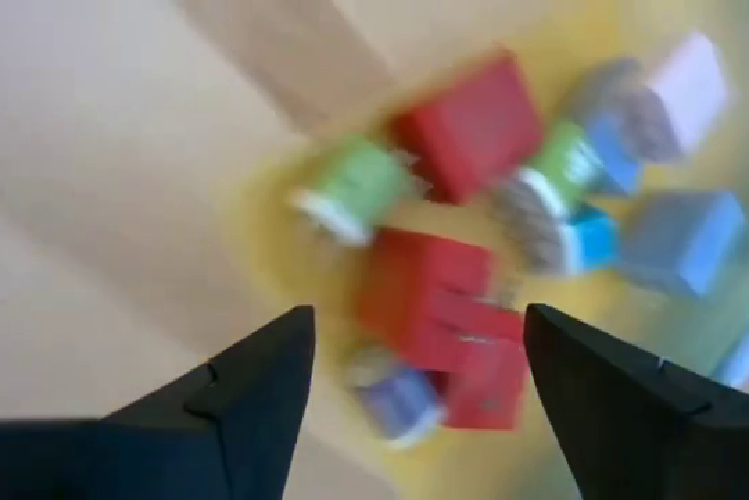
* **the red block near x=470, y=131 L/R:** right
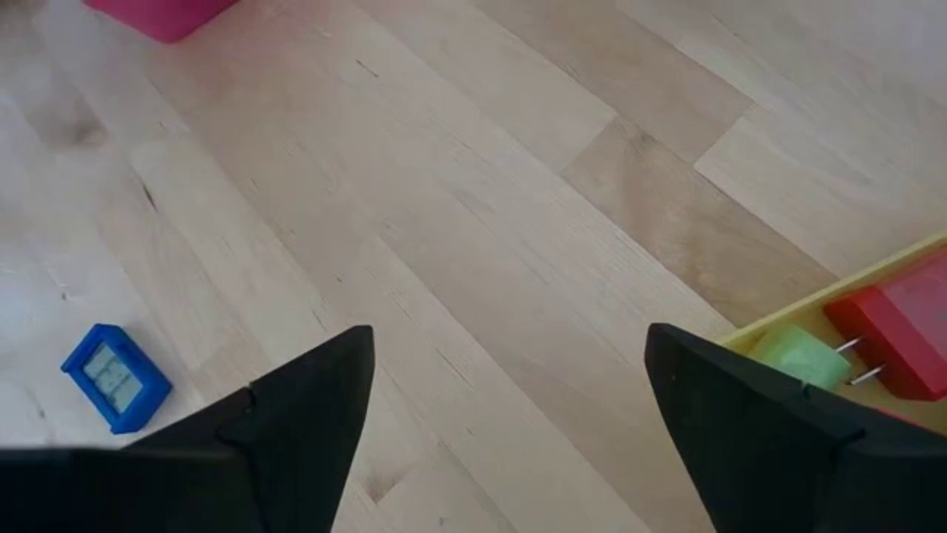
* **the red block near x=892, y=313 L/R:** right
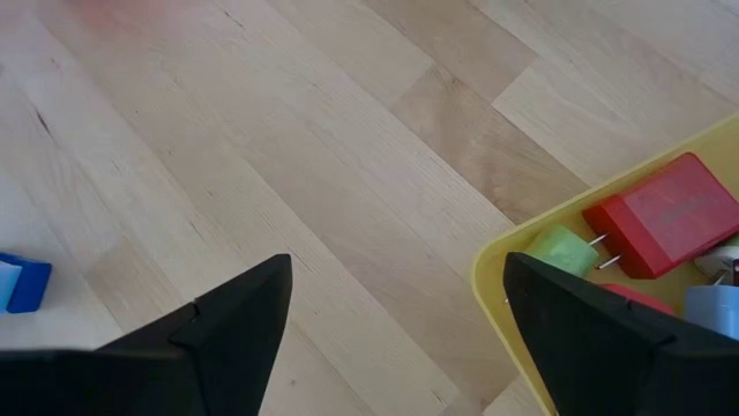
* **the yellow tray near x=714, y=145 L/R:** right
